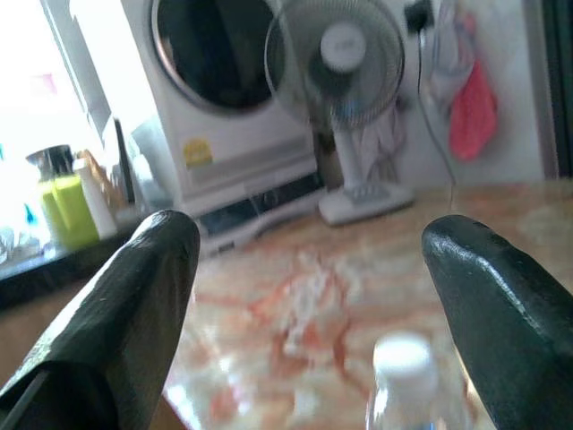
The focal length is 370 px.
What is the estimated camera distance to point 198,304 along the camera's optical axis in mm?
656

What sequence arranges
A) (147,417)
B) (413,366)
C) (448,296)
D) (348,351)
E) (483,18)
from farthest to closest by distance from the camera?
(483,18)
(348,351)
(413,366)
(448,296)
(147,417)

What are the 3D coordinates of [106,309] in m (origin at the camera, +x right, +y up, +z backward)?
(-0.031, -0.016, -0.061)

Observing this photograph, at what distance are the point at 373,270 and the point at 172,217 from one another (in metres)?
0.542

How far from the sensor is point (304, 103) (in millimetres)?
884

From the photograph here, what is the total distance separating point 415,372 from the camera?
0.180m

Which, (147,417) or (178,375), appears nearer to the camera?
(147,417)

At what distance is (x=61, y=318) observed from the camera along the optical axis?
0.200 feet

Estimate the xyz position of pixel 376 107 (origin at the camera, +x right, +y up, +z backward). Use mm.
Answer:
(205, 254, -861)

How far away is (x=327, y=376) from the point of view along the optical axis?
0.376m

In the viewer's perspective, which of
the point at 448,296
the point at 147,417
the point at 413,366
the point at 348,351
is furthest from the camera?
the point at 348,351

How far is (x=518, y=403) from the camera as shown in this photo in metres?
0.066

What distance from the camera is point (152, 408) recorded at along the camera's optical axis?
0.236ft

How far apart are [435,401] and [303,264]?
53.0 cm

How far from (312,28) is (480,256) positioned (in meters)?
0.877

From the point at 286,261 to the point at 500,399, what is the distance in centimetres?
69.8

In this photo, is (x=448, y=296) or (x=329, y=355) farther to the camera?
(x=329, y=355)

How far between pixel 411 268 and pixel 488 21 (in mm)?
719

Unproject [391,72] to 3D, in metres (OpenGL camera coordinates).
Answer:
(0.235, 0.328, -0.835)

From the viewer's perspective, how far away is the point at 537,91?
2.884ft

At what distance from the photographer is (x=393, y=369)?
18.2 cm

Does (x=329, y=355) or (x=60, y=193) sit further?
(x=60, y=193)

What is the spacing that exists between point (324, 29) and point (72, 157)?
0.962 metres
